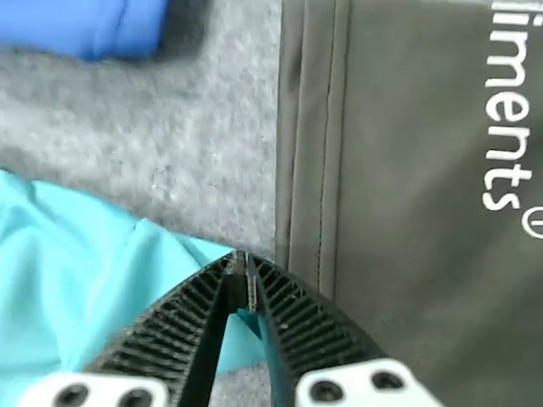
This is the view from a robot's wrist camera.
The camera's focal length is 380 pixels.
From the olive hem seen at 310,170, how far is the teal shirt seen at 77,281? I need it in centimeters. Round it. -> 9 cm
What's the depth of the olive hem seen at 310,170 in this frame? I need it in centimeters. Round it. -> The olive hem seen at 310,170 sits about 14 cm away.
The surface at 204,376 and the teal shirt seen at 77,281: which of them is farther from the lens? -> The farther one is the teal shirt seen at 77,281.
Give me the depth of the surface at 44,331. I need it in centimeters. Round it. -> Roughly 13 cm from the viewpoint.
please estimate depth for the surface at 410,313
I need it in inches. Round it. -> 5 in from the camera.
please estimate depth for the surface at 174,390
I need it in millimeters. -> Maybe 73 mm.
